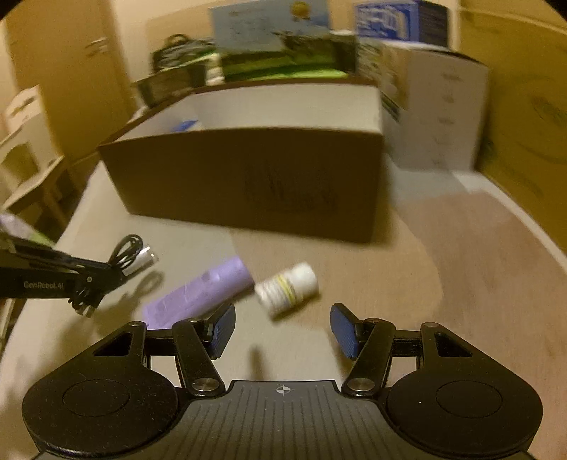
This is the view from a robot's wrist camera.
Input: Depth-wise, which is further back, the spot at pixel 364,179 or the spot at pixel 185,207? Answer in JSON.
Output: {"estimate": "spot at pixel 185,207"}
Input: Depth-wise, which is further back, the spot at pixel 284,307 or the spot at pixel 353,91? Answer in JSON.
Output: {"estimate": "spot at pixel 353,91"}
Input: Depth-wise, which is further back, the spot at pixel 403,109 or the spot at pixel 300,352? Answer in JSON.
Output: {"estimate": "spot at pixel 403,109"}
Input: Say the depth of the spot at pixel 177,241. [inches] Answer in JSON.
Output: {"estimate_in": 11.6}
